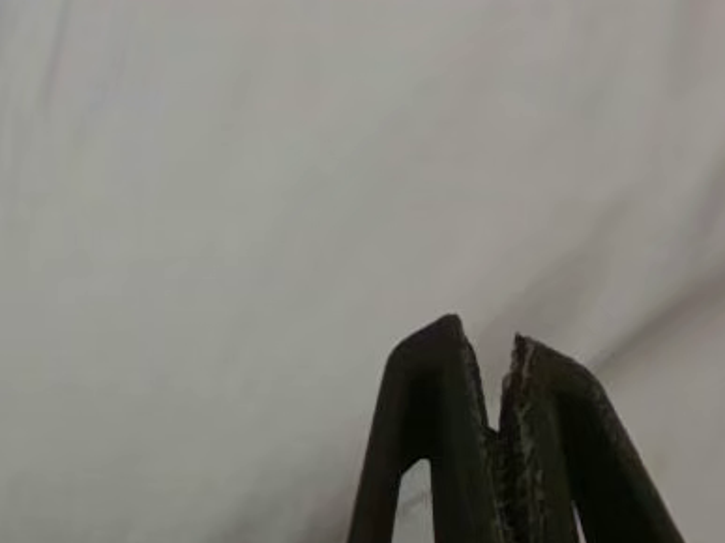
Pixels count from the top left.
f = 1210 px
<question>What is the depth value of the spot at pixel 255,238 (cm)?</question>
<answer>about 40.5 cm</answer>
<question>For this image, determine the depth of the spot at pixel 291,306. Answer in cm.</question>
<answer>about 40.1 cm</answer>
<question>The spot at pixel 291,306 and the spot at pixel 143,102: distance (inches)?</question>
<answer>about 3.5 in</answer>
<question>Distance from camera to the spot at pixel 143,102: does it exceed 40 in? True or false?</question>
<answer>false</answer>
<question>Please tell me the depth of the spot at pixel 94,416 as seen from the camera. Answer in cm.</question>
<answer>about 42.8 cm</answer>
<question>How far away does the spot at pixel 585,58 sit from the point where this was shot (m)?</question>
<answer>about 0.374 m</answer>
